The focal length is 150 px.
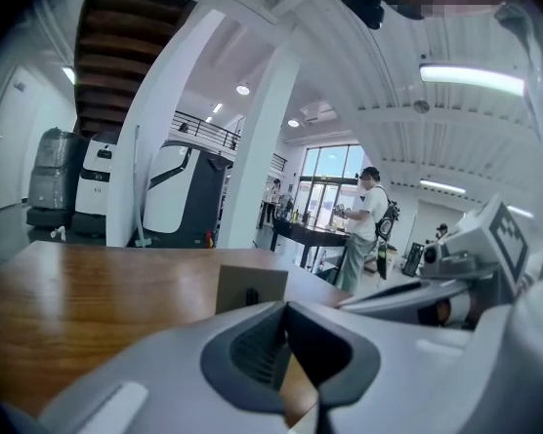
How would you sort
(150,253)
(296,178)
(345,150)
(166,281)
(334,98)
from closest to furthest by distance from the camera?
(166,281) < (150,253) < (334,98) < (345,150) < (296,178)

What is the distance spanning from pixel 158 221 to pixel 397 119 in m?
3.149

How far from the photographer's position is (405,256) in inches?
152.76

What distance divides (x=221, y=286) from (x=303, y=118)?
25.369 feet

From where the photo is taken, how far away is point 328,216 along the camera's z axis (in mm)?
6375

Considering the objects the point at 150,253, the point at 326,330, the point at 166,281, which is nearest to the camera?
the point at 326,330

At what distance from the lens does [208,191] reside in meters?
1.283

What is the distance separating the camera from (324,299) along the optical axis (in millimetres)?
383

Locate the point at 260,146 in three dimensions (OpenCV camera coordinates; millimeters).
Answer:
(-85, -514, 1032)

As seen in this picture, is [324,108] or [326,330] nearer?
[326,330]

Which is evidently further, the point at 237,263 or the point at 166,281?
the point at 237,263

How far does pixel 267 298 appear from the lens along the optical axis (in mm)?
164

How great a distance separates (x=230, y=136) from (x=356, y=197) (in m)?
6.294

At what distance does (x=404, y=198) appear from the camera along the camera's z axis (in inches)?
162.01

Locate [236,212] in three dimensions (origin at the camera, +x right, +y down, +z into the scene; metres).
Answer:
(-0.244, -0.036, 1.028)

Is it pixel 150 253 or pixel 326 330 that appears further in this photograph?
pixel 150 253

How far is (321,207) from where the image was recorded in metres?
6.672

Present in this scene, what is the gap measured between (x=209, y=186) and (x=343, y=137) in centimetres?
648.3

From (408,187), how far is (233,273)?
631.9 centimetres

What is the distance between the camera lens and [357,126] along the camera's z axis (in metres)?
2.087

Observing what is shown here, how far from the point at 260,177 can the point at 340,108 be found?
6.188 feet

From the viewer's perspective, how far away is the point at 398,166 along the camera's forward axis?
2.923 metres

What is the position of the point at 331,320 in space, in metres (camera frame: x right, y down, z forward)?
(0.034, 0.059, 0.069)
